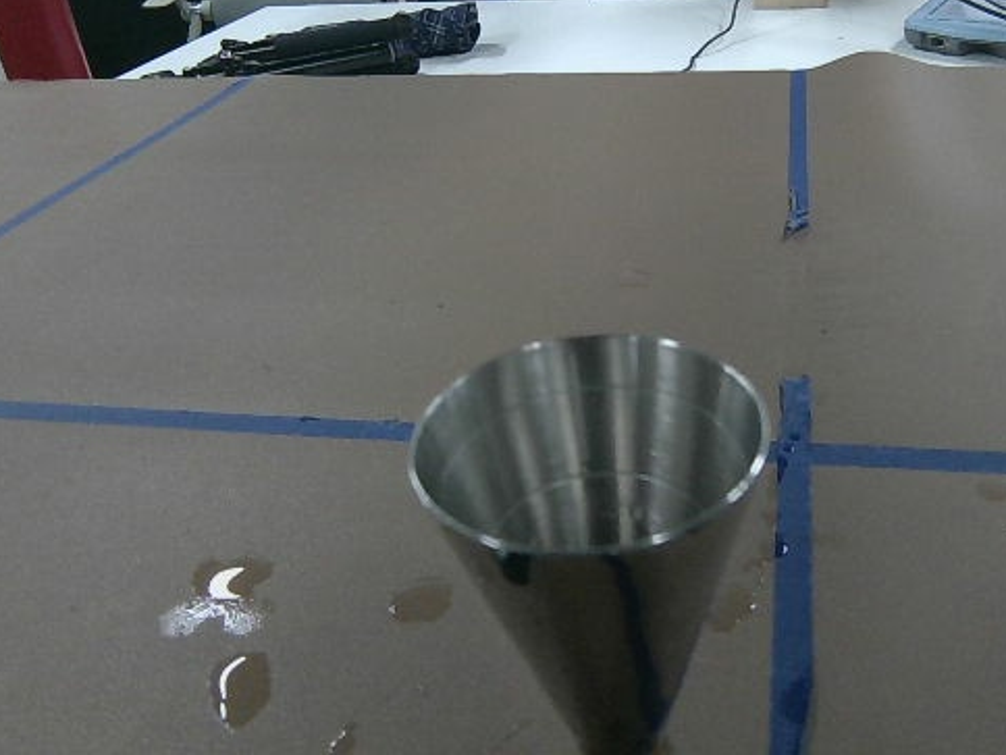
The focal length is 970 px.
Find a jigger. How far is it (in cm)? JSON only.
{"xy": [585, 469], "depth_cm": 15.2}
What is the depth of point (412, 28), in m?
1.06
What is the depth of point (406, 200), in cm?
49.8
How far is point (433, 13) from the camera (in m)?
1.10
